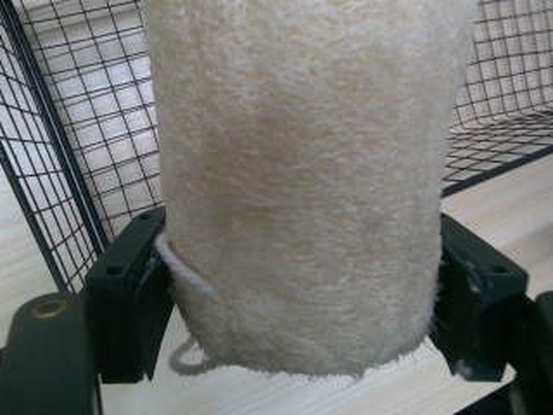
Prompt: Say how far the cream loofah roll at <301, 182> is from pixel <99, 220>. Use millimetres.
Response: A straight line from the cream loofah roll at <301, 182> to pixel <99, 220> would be 173 millimeters long.

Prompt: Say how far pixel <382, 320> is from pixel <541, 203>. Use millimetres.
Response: A straight line from pixel <382, 320> to pixel <541, 203> would be 294 millimeters long.

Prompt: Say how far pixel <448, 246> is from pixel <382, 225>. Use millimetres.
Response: A straight line from pixel <448, 246> to pixel <382, 225> would be 29 millimeters long.

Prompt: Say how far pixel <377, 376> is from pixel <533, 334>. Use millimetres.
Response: A straight line from pixel <377, 376> to pixel <533, 334> would be 223 millimeters long.

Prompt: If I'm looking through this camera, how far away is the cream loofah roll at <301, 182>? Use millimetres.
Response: The picture puts the cream loofah roll at <301, 182> at a depth of 56 millimeters.

